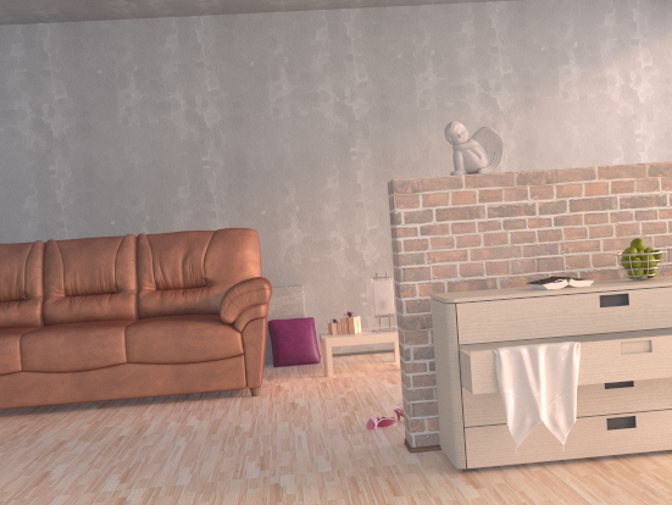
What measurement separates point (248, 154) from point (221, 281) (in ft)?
4.51

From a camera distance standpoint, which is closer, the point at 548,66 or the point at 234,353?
the point at 234,353

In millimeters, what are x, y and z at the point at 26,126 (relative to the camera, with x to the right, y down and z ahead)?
(-2140, -870, 7676)

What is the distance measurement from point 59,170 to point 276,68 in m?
1.67

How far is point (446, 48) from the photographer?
308 inches

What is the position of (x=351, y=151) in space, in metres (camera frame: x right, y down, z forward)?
(0.12, -0.72, 7.79)

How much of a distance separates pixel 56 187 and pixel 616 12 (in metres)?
4.20

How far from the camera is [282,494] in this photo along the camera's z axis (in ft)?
11.9

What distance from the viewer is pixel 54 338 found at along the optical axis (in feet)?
19.6

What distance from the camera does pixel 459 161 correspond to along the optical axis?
13.8ft

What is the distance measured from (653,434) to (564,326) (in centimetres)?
51

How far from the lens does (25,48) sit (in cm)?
767

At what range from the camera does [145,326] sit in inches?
237

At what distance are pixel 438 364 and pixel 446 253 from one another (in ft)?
1.45

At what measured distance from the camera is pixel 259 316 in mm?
6026

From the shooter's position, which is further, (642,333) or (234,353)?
(234,353)

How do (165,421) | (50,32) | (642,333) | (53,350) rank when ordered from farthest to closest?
(50,32) → (53,350) → (165,421) → (642,333)

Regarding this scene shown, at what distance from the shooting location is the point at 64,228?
25.2 feet

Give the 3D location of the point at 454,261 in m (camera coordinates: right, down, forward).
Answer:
(0.46, 0.04, 4.15)

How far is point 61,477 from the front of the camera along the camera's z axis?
4.22 meters

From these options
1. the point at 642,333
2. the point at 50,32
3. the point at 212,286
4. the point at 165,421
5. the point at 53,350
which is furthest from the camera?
the point at 50,32

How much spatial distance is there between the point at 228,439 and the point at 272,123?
3.47 meters
